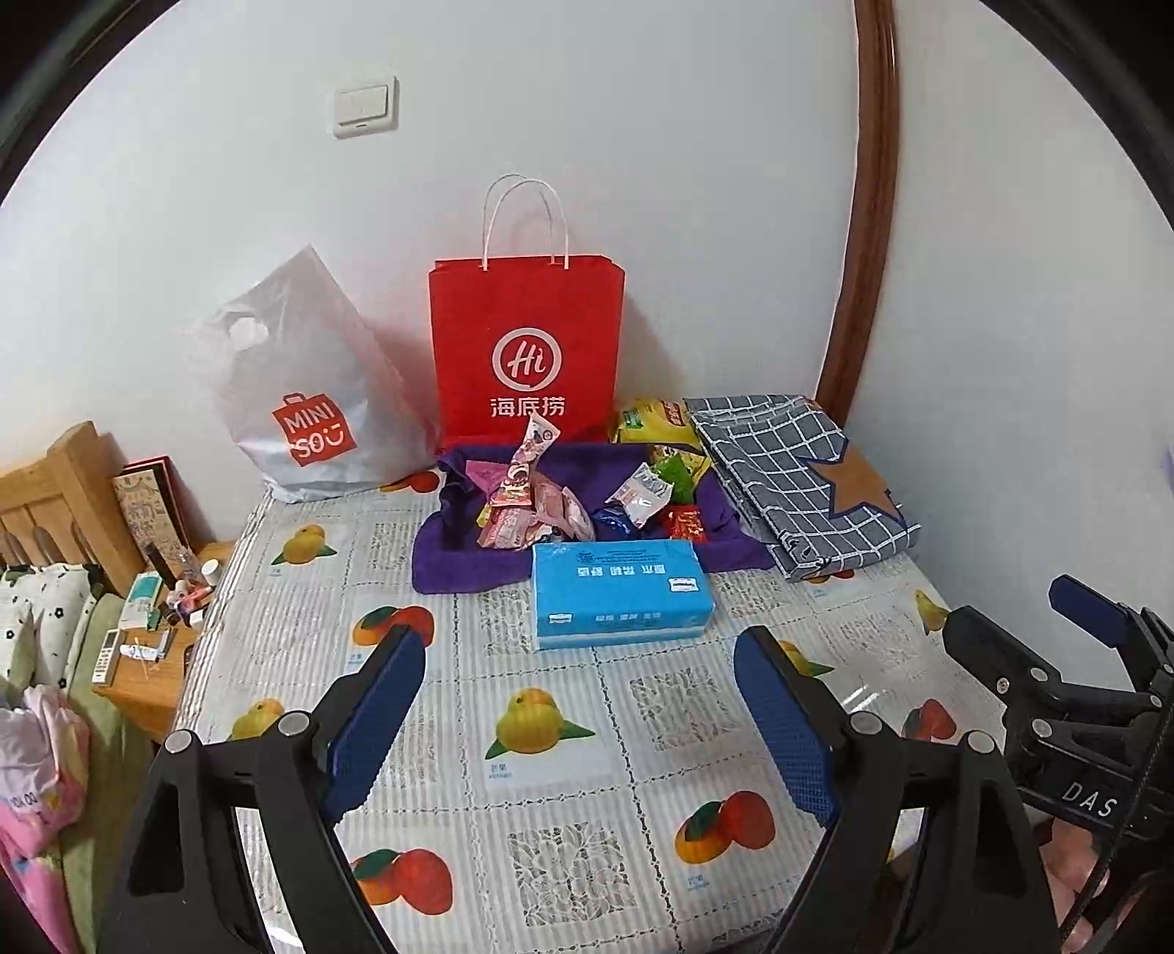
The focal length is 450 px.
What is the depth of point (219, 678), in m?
0.32
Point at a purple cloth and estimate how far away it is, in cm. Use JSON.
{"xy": [450, 561], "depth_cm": 42.8}
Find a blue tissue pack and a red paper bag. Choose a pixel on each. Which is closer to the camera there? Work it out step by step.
Blue tissue pack: at (629, 591), depth ≈ 37.9 cm
Red paper bag: at (523, 332), depth ≈ 50.5 cm
Compare the depths: 37.9 < 50.5
Answer: blue tissue pack
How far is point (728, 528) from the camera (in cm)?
49.7
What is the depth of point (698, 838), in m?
0.26
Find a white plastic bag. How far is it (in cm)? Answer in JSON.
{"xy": [312, 398], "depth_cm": 44.2}
